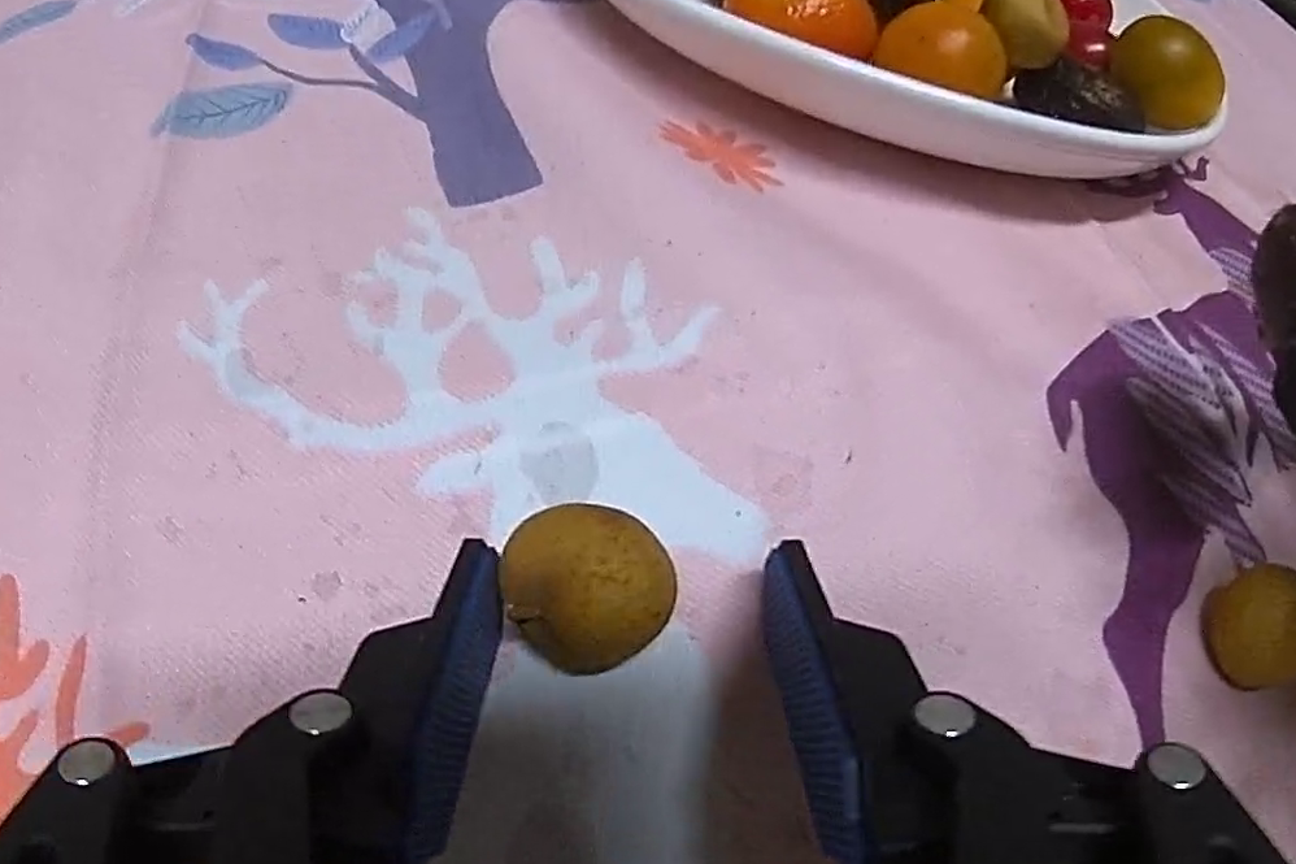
For the small tan fruit, the width is 2.6 centimeters.
